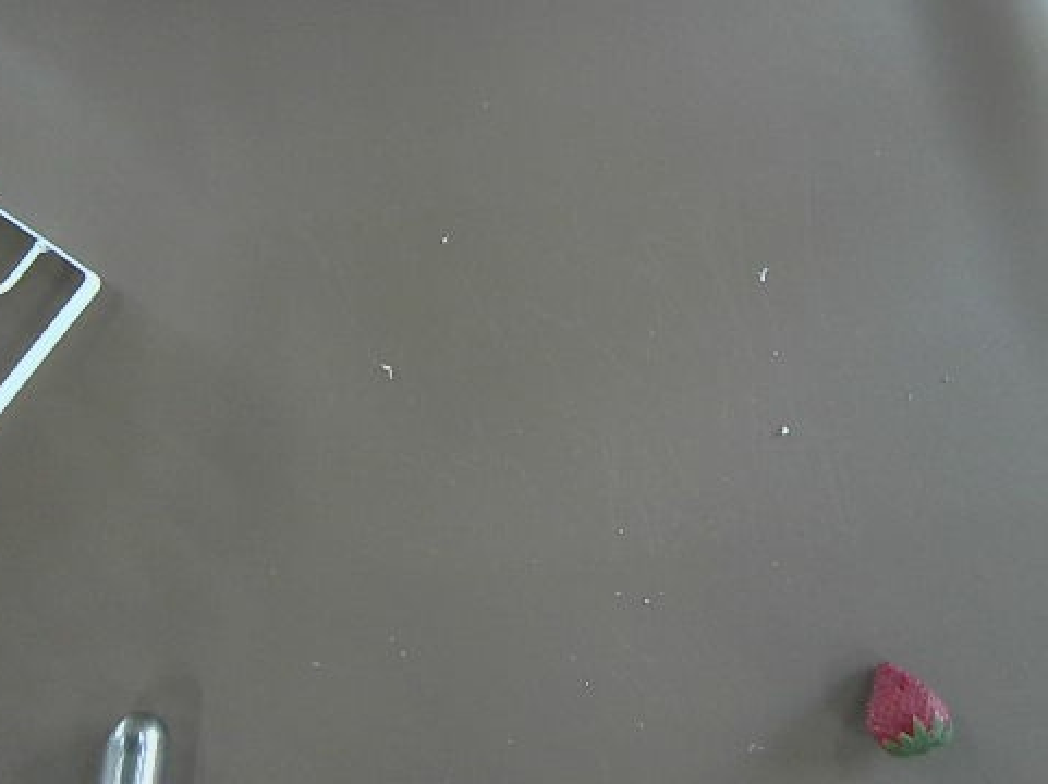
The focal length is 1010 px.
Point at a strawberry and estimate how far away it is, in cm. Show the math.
Location: (905, 717)
Edges: (876, 740), (928, 688)
Apparent size = sqrt((928 - 876)^2 + (740 - 688)^2) = 74 px
True size ≈ 3.0 cm
Depth = focal length * true size / apparent size = 1010 * 3.0 / 74 = 40.9 cm
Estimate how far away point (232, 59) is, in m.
0.462
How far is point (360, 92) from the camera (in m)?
0.465
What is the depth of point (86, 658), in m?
0.406
